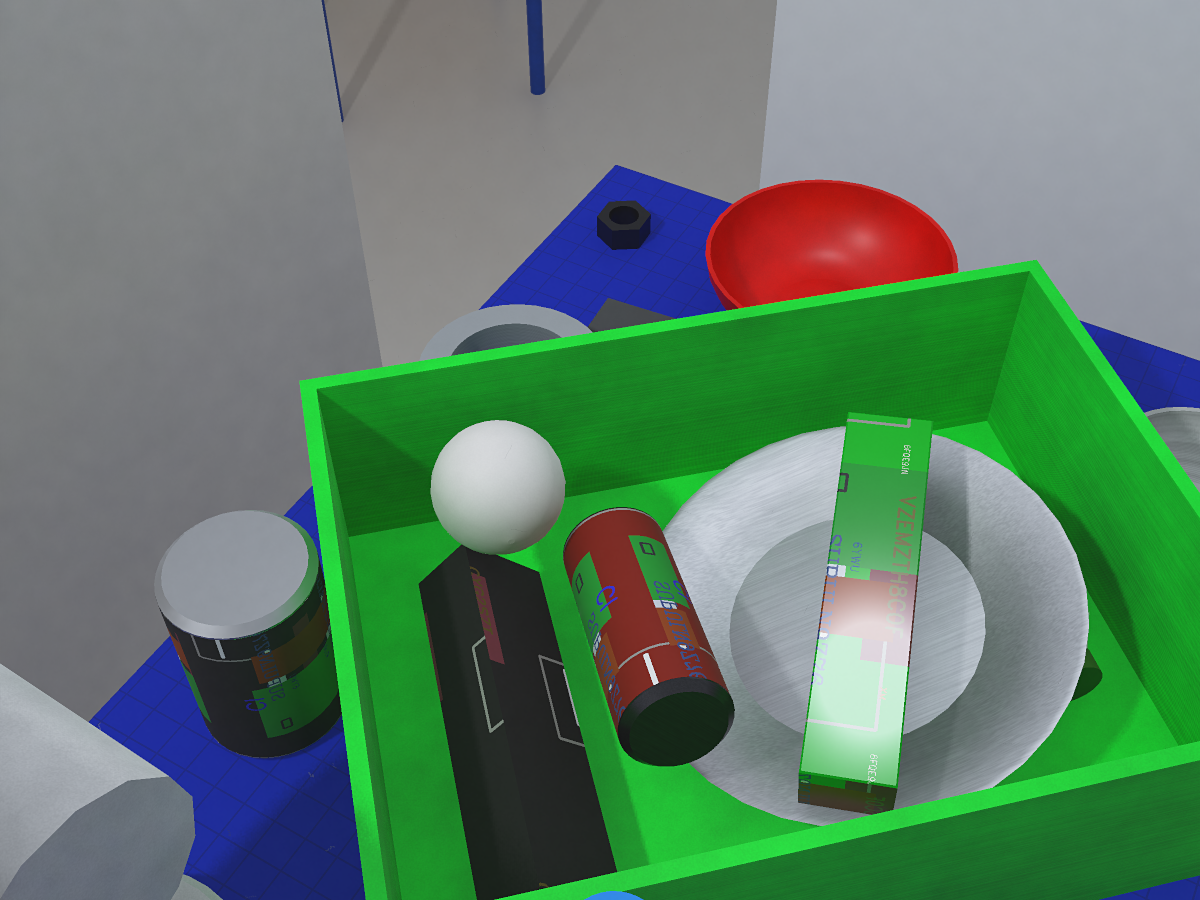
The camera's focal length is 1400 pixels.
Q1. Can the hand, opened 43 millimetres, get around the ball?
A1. No.

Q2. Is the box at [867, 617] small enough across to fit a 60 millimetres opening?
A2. Yes.

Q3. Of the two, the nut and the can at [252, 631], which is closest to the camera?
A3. The can.

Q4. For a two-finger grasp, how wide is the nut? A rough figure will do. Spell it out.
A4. Thirty-six millimetres.

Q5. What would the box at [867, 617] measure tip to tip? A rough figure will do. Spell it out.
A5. One hundred ninety-four millimetres.

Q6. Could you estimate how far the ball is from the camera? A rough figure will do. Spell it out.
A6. Six hundred sixty-one millimetres.

